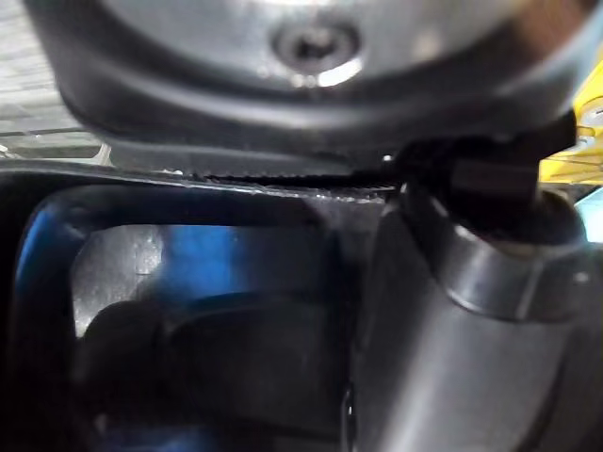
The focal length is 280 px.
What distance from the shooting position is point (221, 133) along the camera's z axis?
0.162 ft

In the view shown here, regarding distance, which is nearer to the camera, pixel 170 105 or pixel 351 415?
pixel 170 105

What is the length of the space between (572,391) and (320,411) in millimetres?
95

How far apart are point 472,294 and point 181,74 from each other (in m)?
0.06

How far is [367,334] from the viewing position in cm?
6.8

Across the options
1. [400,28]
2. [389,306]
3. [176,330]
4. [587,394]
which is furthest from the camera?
[176,330]

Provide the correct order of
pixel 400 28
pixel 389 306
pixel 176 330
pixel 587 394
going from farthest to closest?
pixel 176 330 → pixel 587 394 → pixel 389 306 → pixel 400 28

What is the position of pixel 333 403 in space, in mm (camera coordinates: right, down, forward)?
(9, 76, 131)

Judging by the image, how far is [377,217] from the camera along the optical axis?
0.406 ft

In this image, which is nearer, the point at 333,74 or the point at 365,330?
the point at 333,74

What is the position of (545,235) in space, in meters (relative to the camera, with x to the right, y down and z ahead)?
(0.037, -0.001, 0.045)

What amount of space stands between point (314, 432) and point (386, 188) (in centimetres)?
11.3

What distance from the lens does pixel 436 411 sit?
5.2cm

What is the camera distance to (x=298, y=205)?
130mm

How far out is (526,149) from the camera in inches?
1.87

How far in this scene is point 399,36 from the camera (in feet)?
0.12

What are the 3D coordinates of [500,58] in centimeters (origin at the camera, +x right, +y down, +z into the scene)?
(2.6, -2.5, 3.9)

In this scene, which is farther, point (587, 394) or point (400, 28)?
point (587, 394)

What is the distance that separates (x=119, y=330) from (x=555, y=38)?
0.20 m

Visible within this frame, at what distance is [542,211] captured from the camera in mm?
48

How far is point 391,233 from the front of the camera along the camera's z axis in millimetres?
61

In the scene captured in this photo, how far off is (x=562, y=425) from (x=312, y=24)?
0.14 meters

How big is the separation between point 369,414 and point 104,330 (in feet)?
0.57
